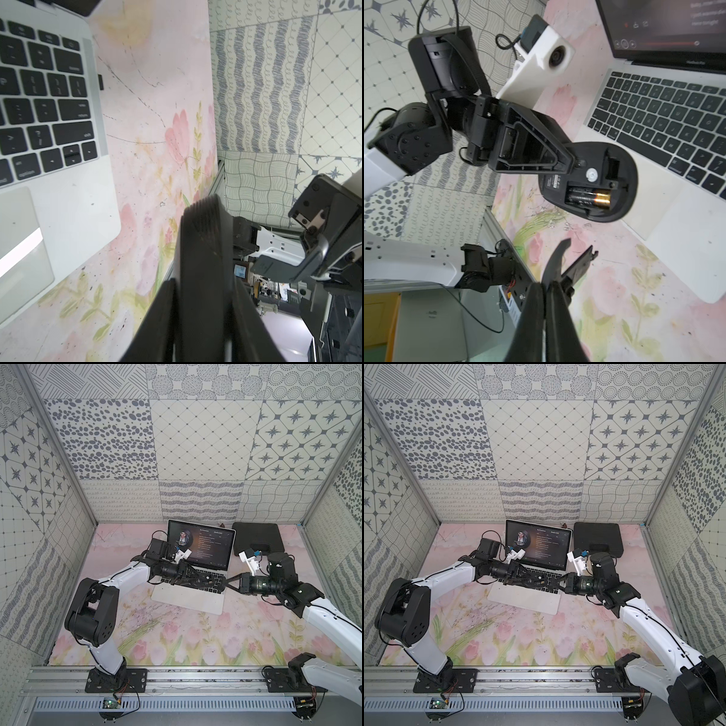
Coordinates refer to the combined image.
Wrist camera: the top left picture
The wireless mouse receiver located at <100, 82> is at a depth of 8.6 in.
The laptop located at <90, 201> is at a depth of 8.7 in.
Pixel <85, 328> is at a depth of 9.6 in.
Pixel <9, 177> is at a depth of 6.2 in.
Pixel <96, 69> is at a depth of 8.8 in.
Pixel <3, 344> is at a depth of 6.8 in.
